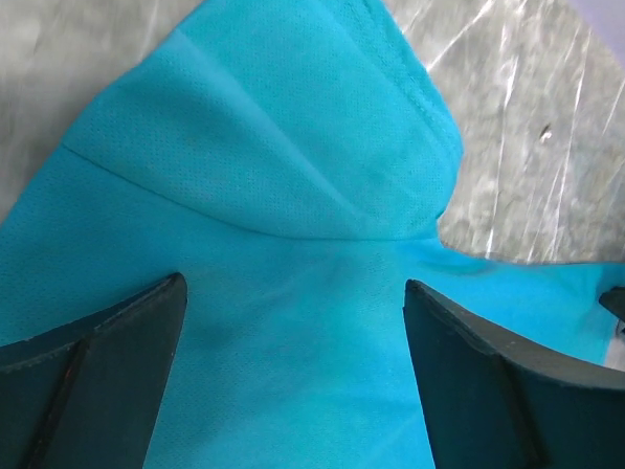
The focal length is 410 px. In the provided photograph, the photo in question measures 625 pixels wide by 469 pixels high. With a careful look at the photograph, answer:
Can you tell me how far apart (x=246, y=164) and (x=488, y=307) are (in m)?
0.208

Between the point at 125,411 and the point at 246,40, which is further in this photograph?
the point at 246,40

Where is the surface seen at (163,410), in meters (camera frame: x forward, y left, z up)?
(0.155, 0.057, -0.068)

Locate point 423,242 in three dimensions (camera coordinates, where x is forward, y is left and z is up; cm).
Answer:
(22.7, -6.1, -0.4)

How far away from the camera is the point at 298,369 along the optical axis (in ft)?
0.627

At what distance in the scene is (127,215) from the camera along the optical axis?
13.6cm

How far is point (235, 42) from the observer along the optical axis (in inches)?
5.81

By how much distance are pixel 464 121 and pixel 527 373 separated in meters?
0.200

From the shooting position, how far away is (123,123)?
0.424 ft

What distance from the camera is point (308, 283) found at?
185 millimetres

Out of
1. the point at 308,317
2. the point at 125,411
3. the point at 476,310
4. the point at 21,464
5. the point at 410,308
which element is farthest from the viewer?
the point at 476,310

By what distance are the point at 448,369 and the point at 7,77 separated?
14.2 centimetres

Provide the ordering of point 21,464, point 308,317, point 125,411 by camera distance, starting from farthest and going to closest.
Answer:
point 308,317 → point 125,411 → point 21,464

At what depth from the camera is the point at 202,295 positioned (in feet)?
0.511

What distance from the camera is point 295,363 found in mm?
189

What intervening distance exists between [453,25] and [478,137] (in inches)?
2.61

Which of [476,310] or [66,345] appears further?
[476,310]

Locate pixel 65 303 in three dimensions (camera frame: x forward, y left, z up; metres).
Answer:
(0.128, 0.078, -0.022)

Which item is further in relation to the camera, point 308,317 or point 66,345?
point 308,317

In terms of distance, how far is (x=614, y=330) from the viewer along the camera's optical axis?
0.444 metres

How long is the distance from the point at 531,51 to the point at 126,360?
29.5 cm

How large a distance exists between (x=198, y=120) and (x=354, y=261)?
0.098m

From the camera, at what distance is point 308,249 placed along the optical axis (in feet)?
0.597
